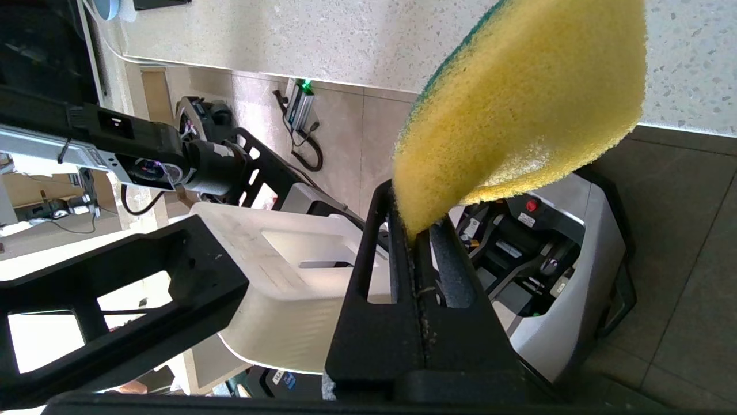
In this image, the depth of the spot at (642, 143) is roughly 37 in.
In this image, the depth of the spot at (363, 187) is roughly 68 in.
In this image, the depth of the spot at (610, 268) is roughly 33 in.
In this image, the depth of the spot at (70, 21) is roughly 45 in.
